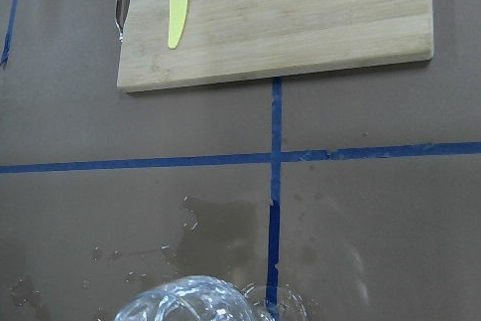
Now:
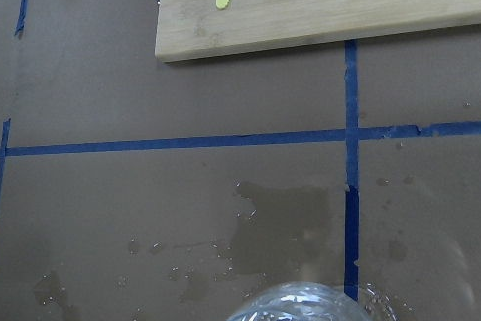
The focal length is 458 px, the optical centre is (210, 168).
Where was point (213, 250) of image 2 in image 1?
[162, 256]
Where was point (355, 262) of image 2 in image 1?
[276, 265]
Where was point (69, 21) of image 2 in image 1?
[47, 55]
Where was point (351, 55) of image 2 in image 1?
[277, 90]
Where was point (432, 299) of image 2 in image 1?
[335, 296]
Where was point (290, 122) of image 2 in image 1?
[227, 146]
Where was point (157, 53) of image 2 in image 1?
[119, 85]
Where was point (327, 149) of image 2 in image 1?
[256, 169]
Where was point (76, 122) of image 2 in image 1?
[51, 144]
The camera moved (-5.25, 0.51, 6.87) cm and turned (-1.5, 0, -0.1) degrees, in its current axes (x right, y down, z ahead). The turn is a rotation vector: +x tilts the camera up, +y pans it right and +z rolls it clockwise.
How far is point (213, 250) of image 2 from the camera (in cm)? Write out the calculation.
In image 1: (162, 256)
Lens distortion: small
With the camera's turn undone = (162, 256) rotated by (1.5, 0, 0.1) degrees = (162, 244)
Shift in x = 162 - 213 = -51 px
Pixels from centre = 162 - 210 = -48 px
Depth = (focal length * move right - pixels from centre * move ahead) / shift = (458 * (-5.25) - (-48) * 6.87) / (-51) = (-2404.5 - (-329.76)) / (-51) = -2074.74 / (-51) = 40.7 cm
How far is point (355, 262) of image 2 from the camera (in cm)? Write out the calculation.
In image 1: (276, 265)
Lens distortion: small
With the camera's turn undone = (276, 265) rotated by (1.5, 0, 0.1) degrees = (276, 253)
Shift in x = 276 - 355 = -79 px
Pixels from centre = 276 - 210 = 66 px
Depth = (focal length * move right - pixels from centre * move ahead) / shift = (458 * (-5.25) - 66 * 6.87) / (-79) = (-2404.5 - 453.42) / (-79) = -2857.92 / (-79) = 36.2 cm
